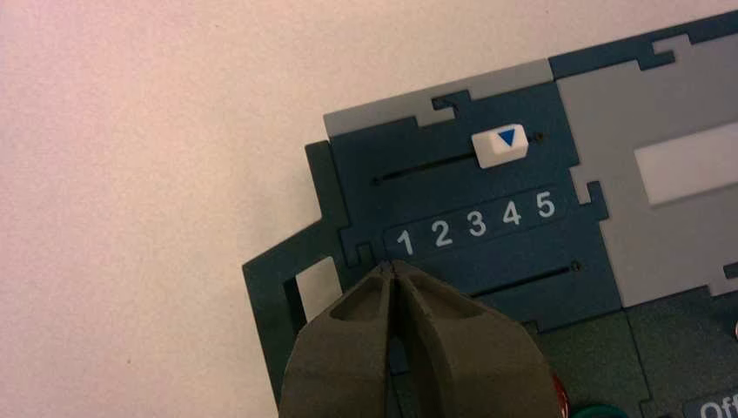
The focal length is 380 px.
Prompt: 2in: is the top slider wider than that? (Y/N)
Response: N

